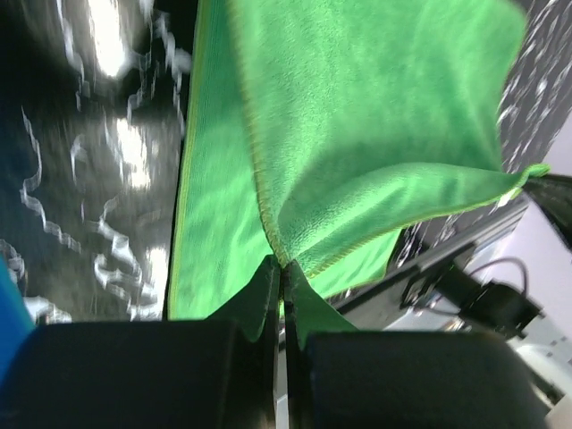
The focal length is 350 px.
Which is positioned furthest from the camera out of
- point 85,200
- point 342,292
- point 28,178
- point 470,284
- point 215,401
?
point 470,284

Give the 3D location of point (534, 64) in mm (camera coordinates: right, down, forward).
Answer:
(300, -185, 417)

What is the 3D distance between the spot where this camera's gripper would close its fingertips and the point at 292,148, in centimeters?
8.7

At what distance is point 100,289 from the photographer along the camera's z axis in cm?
22.7

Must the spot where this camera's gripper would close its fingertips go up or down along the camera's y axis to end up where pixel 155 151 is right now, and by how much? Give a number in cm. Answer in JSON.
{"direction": "up", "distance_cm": 5.7}

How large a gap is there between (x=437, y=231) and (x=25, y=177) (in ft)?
1.656

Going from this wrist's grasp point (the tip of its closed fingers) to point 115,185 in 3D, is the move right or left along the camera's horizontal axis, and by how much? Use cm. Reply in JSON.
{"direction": "left", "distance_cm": 9.5}

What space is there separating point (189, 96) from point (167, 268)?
0.124 m

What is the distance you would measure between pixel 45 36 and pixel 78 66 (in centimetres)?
1.5

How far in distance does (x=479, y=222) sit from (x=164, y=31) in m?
0.621

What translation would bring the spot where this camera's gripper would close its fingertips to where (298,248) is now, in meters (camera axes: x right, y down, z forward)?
(0.007, -0.005, 0.012)

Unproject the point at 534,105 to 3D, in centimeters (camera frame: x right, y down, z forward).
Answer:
(34.7, -15.8, 48.3)

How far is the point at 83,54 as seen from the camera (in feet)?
0.505

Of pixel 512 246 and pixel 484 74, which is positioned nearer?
pixel 484 74

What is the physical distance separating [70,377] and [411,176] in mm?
265

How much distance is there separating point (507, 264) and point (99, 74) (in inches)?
37.00

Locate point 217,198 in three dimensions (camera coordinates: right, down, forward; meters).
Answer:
(-0.048, -0.013, 0.242)

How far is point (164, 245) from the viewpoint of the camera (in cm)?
23.8

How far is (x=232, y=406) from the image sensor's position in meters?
0.041

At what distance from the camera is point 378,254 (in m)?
0.442

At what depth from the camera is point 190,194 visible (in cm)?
22.7

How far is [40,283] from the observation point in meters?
0.200

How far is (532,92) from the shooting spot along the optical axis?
45.5 centimetres

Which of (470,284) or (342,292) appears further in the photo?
(470,284)

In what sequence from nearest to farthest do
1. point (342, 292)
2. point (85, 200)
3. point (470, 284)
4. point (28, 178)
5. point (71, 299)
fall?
point (28, 178)
point (85, 200)
point (71, 299)
point (342, 292)
point (470, 284)

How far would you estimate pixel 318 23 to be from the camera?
0.663 feet

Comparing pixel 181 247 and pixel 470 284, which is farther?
pixel 470 284
